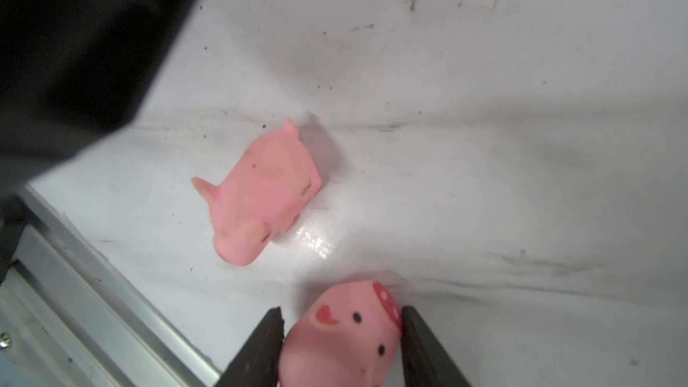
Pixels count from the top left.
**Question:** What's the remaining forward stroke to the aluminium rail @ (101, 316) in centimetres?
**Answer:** 3.0 centimeters

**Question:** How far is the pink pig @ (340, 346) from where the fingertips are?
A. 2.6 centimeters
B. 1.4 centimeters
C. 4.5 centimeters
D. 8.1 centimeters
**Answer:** B.

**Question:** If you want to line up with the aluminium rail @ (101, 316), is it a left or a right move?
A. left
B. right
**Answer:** A.

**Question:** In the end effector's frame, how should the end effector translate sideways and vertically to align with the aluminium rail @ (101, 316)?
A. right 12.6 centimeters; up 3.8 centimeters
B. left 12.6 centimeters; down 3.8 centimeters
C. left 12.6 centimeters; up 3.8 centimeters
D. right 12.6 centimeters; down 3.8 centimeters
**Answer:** B.

